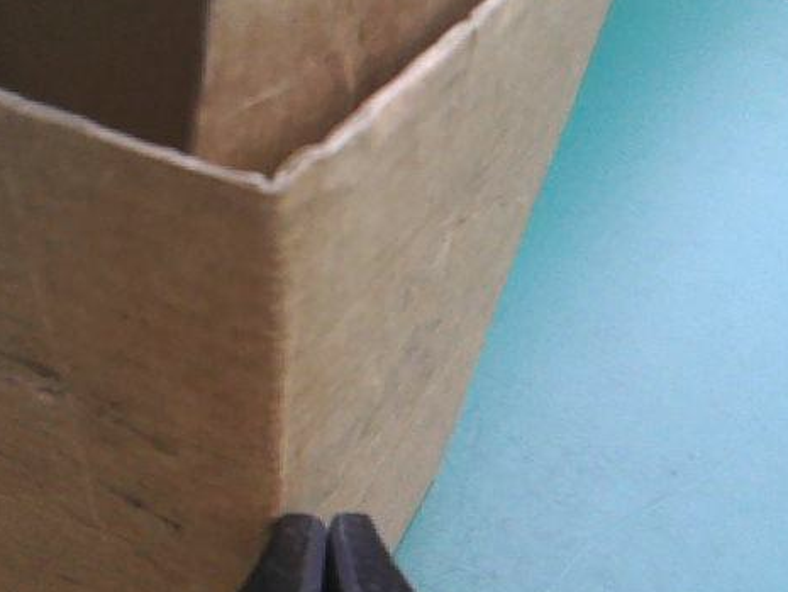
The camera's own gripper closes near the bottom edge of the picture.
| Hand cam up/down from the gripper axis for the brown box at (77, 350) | up |
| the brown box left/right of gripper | left |
